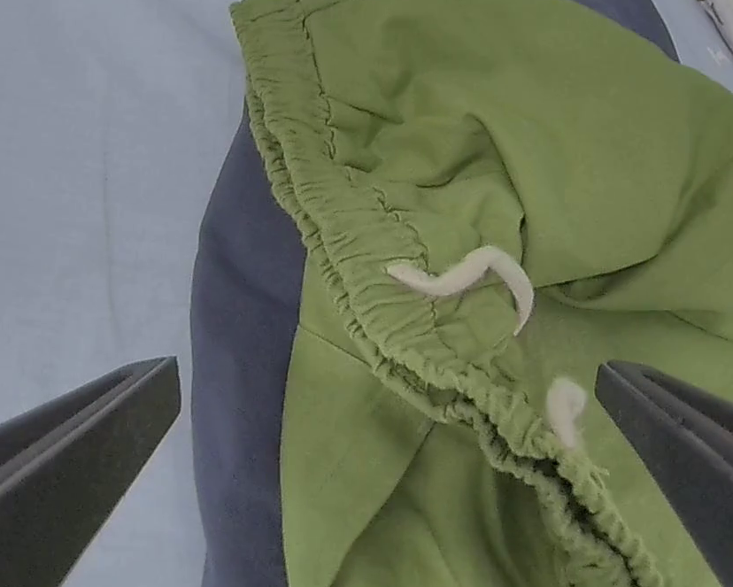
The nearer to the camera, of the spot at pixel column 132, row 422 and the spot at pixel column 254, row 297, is the spot at pixel column 132, row 422.
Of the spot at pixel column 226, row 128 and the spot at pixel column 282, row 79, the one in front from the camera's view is the spot at pixel column 282, row 79.
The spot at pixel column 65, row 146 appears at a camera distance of 16 centimetres.
